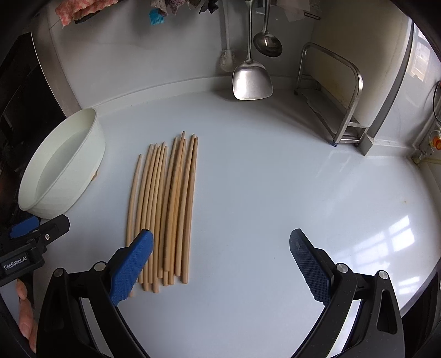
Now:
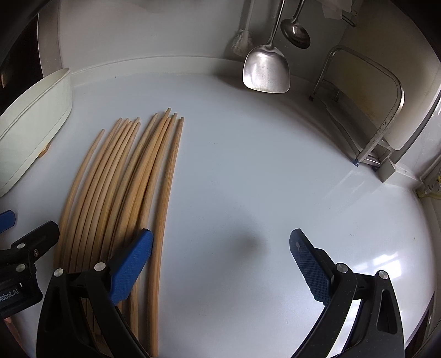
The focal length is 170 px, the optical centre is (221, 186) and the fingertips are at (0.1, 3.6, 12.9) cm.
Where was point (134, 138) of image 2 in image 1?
[165, 158]
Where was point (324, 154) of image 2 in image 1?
[306, 144]
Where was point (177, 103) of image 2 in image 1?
[189, 124]
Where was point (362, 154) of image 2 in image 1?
[337, 136]
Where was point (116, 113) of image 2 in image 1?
[145, 139]
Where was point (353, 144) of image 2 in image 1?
[329, 128]
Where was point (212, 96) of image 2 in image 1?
[213, 113]
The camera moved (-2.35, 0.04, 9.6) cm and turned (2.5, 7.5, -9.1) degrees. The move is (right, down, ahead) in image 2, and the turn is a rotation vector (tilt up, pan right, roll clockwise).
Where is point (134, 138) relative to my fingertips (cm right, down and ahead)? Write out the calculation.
Match in image 1: (165, 158)
Lens distortion: too large to triangulate
Depth: about 16.5 cm
Right of the camera: about -9.7 cm
Down from the camera: about -5.4 cm
From the fingertips = (right, down, depth) - fingertips = (-9.7, -5.4, 16.5) - (0.1, 3.6, 12.9) = (-9.8, -9.0, 3.6) cm
Is that point where the fingertips would close? no
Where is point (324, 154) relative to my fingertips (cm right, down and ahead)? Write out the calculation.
Match in image 1: (306, 144)
Lens distortion: too large to triangulate
Depth: about 20.6 cm
Right of the camera: about 14.7 cm
Down from the camera: about -4.6 cm
From the fingertips = (right, down, depth) - fingertips = (14.7, -4.6, 20.6) - (0.1, 3.6, 12.9) = (14.6, -8.2, 7.7) cm
Is that point where the fingertips would close? no
